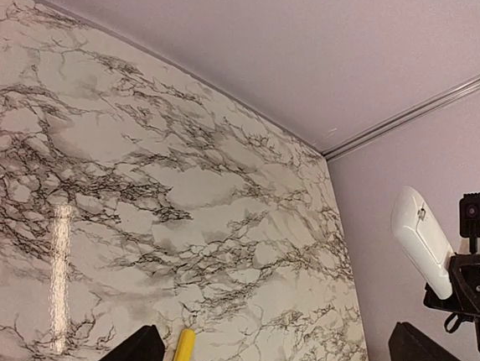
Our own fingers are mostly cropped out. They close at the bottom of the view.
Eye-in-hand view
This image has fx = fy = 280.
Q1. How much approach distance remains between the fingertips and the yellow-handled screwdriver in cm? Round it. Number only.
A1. 15

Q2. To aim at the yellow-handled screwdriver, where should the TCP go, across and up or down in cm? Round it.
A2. left: 11, then down: 22

